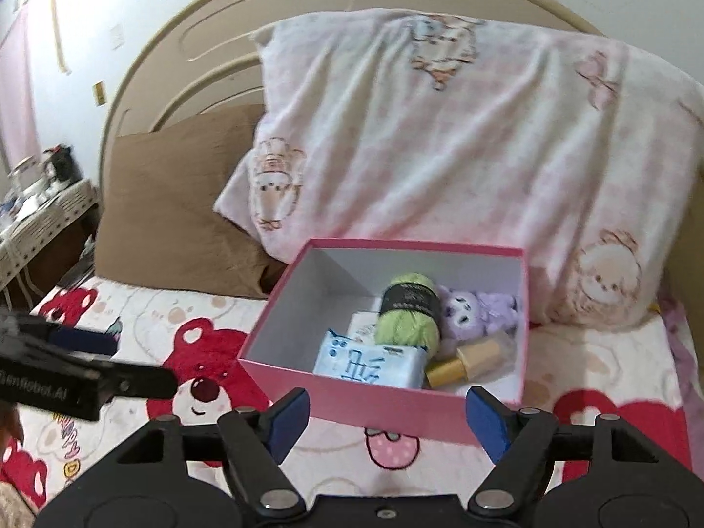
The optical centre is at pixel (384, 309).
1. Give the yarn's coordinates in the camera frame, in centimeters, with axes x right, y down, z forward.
(2.6, 0.7, 40.3)
